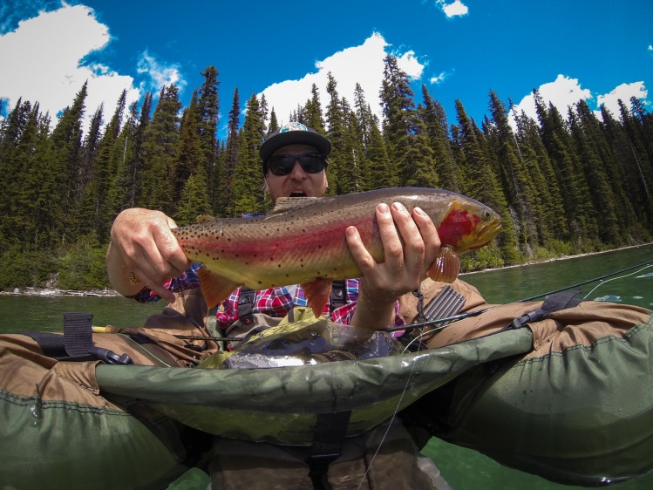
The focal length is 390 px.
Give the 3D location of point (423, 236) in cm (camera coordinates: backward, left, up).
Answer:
(-253, -64, 5)

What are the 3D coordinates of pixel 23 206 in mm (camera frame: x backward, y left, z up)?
(-42938, 33738, 4327)

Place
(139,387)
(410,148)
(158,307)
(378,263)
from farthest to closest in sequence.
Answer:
(410,148) > (158,307) > (378,263) > (139,387)

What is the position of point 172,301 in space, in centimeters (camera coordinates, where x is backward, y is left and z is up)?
(-291, 117, -43)

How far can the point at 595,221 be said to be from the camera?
51156mm

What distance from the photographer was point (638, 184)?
66.4 metres

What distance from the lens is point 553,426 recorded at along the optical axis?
6.59 ft

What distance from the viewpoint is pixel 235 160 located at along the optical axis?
55031mm

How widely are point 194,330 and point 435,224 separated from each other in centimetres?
246

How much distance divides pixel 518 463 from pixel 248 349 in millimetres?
1805

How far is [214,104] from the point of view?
51594mm

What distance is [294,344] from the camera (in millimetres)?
2555

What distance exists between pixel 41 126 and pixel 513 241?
78.9 m

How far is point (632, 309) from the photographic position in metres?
2.19

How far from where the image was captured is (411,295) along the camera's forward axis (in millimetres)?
3641

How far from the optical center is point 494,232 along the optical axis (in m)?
2.66

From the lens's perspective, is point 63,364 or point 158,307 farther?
point 158,307

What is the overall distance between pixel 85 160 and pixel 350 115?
4442cm

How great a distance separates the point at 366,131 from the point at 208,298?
211 feet

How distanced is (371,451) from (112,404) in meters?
1.42

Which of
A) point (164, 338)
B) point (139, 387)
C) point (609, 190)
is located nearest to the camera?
point (139, 387)

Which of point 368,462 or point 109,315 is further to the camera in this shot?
point 109,315

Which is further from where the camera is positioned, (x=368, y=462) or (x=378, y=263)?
(x=378, y=263)
